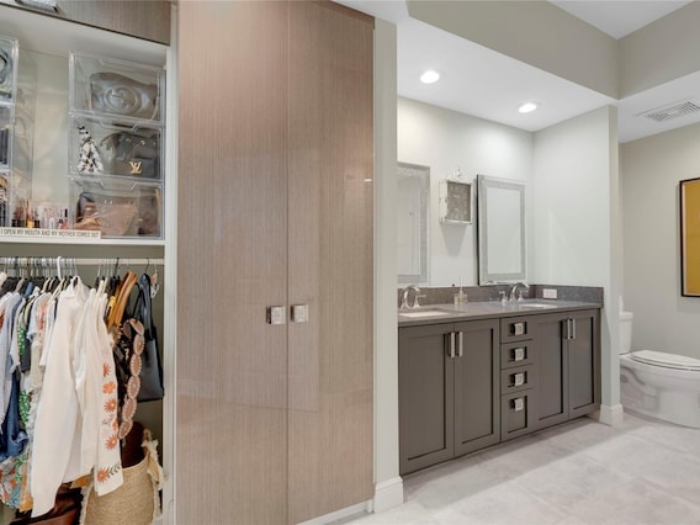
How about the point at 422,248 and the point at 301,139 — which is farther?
the point at 422,248

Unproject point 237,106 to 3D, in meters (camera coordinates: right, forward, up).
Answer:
(-0.48, 1.55, 0.66)

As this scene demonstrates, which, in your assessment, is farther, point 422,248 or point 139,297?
point 422,248

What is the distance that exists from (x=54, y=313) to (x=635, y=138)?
4.77m

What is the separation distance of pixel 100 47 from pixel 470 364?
2.46m

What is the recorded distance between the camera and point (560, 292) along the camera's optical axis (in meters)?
3.22

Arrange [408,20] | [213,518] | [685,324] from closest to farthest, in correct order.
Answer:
[213,518], [408,20], [685,324]

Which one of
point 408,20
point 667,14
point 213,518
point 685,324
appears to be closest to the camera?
point 213,518

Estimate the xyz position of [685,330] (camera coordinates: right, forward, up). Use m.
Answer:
(3.03, 3.32, -0.62)

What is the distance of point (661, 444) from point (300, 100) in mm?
3189

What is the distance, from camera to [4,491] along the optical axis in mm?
1306

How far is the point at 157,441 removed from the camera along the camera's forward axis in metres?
1.65

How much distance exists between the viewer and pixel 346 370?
5.80 ft

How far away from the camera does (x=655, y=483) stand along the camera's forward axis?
2054 millimetres

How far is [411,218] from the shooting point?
2.79 m

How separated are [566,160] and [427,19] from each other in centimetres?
198

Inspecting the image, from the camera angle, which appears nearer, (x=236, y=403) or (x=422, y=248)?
(x=236, y=403)

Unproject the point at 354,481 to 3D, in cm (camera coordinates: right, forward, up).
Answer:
(2, 179, -106)

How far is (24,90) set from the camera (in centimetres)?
159

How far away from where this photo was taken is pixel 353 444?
1.78 metres

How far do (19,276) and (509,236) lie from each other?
331 centimetres

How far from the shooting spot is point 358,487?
1.80m

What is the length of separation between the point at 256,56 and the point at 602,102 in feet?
8.96
